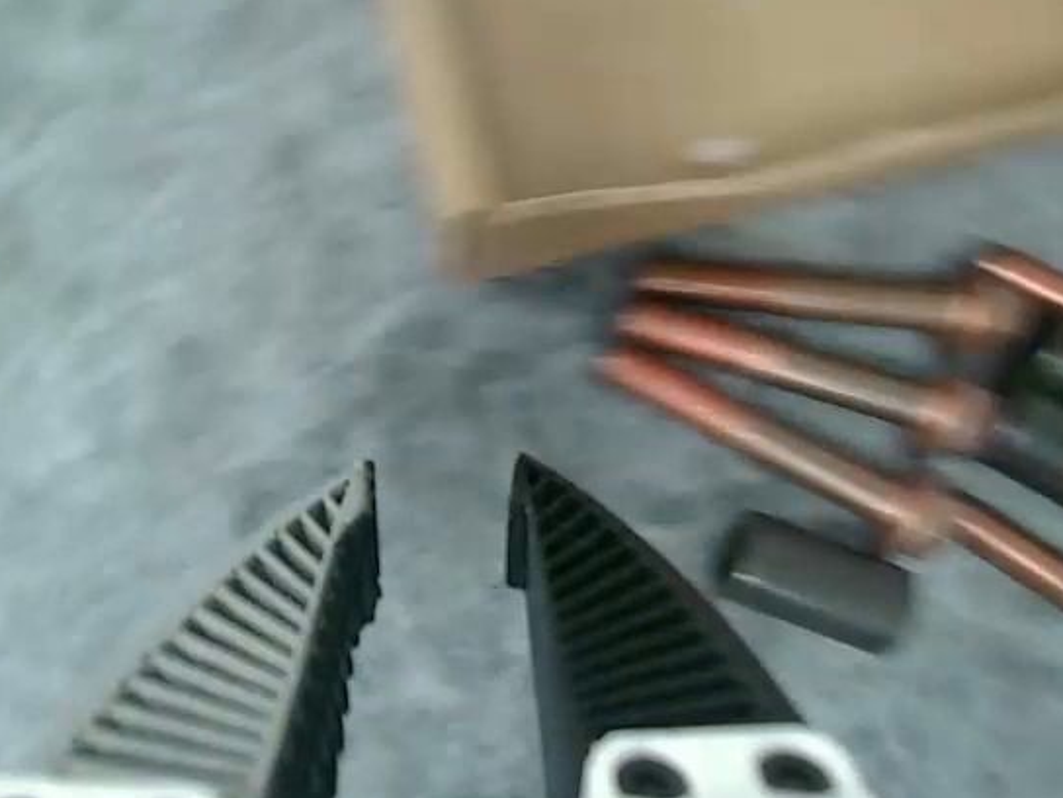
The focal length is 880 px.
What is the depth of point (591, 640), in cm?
9.6
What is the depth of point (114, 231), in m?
0.182
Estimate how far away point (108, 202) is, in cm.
18.2
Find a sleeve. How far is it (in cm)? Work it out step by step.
Location: (815, 583)
Endpoints: (798, 624), (830, 538)
Apparent size = √((830 − 798)² + (624 − 538)²) = 92 px
Real size ≈ 1.7 cm
Depth = focal length × real size / apparent size = 880 × 1.7 / 92 = 16.3 cm
